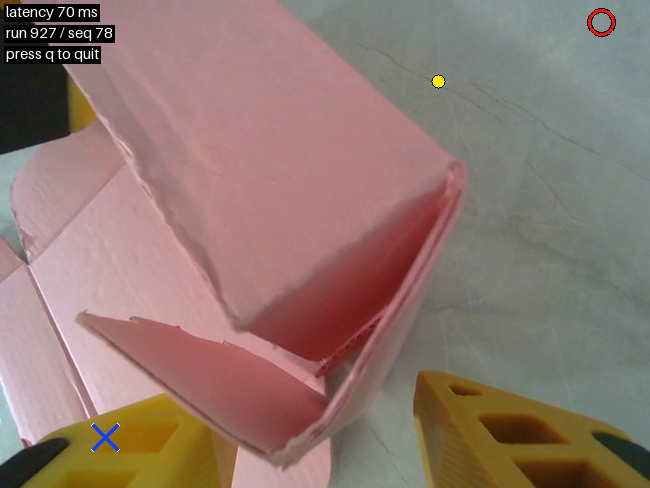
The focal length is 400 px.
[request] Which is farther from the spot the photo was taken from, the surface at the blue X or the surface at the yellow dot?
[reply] the surface at the yellow dot
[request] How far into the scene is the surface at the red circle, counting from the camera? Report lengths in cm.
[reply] 15.4 cm
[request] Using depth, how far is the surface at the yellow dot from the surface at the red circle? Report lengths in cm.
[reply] 6.3 cm
